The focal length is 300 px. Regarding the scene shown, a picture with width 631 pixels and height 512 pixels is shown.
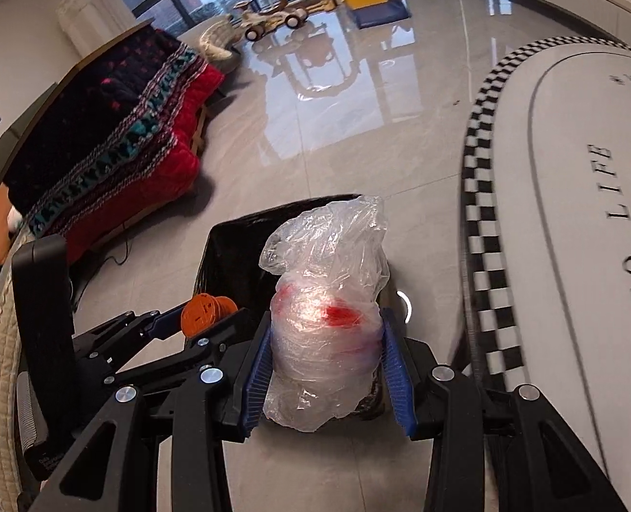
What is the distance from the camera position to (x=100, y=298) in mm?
978

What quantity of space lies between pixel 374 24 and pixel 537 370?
1.935 m

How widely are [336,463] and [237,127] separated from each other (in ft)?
4.123

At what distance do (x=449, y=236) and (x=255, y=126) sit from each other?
35.46 inches

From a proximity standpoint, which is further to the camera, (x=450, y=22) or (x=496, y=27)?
(x=450, y=22)

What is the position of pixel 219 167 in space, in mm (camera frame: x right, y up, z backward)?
(-371, 336, -1064)

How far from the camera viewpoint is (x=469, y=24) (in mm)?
1084

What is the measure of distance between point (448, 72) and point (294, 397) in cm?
121.6

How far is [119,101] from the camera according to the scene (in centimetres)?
63.3

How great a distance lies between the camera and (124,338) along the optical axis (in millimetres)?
165

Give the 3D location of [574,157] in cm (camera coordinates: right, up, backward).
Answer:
(20.0, 7.5, -15.5)

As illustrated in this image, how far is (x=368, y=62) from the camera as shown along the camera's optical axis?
1.117m

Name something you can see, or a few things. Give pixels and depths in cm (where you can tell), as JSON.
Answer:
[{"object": "plastic bag", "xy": [328, 330], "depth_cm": 9.4}, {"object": "worktop", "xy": [618, 258]}]

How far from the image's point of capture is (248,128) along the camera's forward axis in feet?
3.746

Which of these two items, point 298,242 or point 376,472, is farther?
point 376,472

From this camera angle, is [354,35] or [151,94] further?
[354,35]

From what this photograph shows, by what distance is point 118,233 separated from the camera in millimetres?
1065

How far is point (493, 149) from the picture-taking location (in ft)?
0.613
